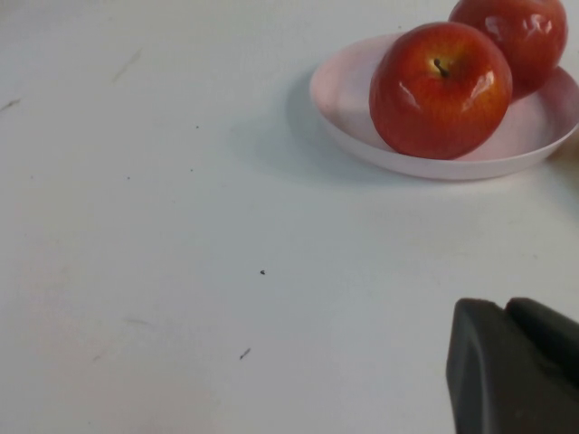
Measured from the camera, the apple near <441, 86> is 0.30 metres away.
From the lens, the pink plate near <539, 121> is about 0.37 metres away.
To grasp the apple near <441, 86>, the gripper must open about 0.08 metres.
